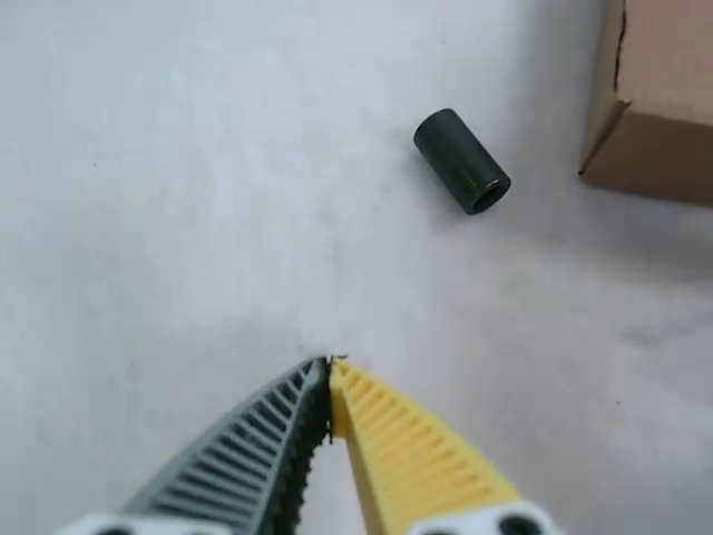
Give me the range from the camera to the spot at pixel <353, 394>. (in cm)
12 centimetres.

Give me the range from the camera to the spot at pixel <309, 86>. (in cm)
21 centimetres.

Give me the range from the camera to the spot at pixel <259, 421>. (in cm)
10 centimetres.

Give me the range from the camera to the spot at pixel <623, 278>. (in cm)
17 centimetres.

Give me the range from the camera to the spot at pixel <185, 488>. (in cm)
9 centimetres.

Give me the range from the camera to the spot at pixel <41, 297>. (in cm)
18 centimetres.

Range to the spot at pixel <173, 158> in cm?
20 centimetres.

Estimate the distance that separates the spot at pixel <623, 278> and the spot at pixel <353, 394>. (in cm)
11 centimetres.

